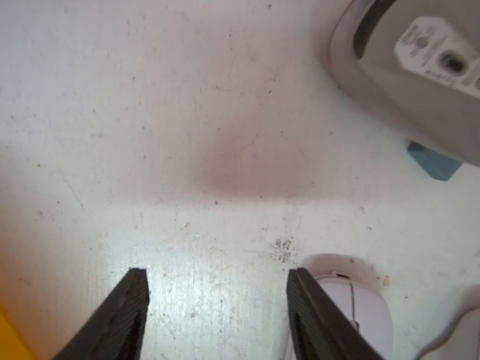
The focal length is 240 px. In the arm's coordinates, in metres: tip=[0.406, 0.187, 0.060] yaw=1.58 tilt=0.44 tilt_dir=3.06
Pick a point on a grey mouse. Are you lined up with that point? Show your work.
Grey mouse: pixel (445, 56)
Where the gripper would land: (220, 231)
Offset right in the picture ≈ 0.107 m
Offset up in the picture ≈ 0.092 m
Picture right, in the arm's axes = (cos(yaw), sin(yaw)) = (cos(1.58), sin(1.58)) = (-0.009, 1.000)
Picture up, in the arm's axes = (-sin(yaw), cos(yaw)) = (-1.000, -0.009)
Move = offset right × picture right + offset up × picture up = 0.107 × (-0.009, 1.000) + 0.092 × (-1.000, -0.009) = (-0.093, 0.106) m
Target = tip + move = (0.406, 0.187) + (-0.093, 0.106) = (0.313, 0.293) m
Length of the move = √((-0.093)² + 0.106²) = 0.141 m
Lined up (within 0.02 m)? 0.141 ≥ 0.02, so no
